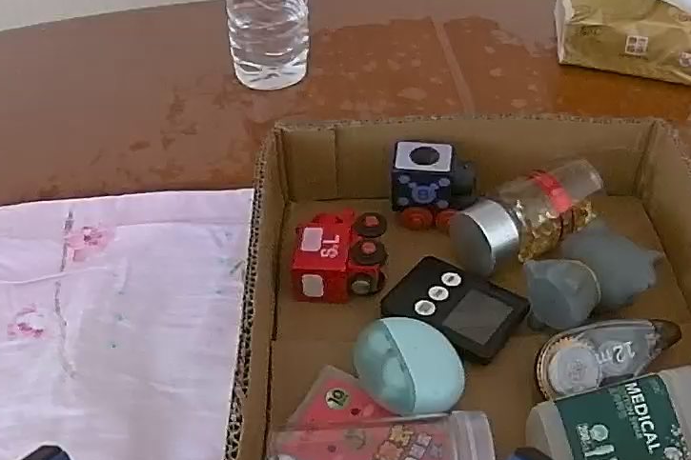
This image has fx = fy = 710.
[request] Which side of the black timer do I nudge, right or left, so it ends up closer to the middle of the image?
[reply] right
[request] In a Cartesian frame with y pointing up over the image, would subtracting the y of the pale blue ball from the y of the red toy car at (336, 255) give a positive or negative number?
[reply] positive
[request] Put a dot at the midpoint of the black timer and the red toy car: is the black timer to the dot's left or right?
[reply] right
